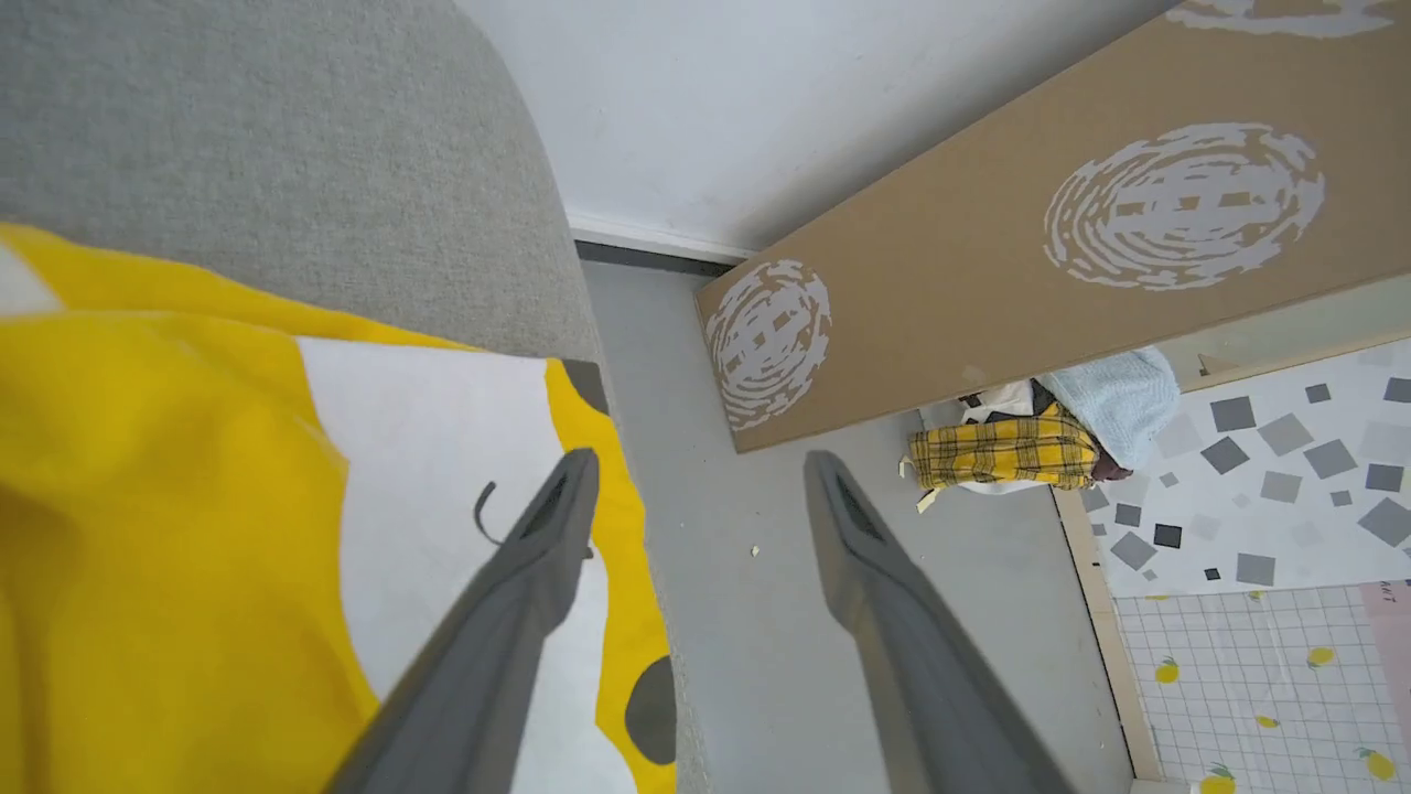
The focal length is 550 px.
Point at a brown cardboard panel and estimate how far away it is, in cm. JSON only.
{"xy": [1047, 222], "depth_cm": 44.6}
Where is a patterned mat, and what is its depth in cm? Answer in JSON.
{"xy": [1268, 662], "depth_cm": 126.7}
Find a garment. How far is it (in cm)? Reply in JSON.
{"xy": [167, 497], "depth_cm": 9.7}
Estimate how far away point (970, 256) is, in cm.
49.6
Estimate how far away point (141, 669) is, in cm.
8.7
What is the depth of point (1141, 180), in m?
0.397
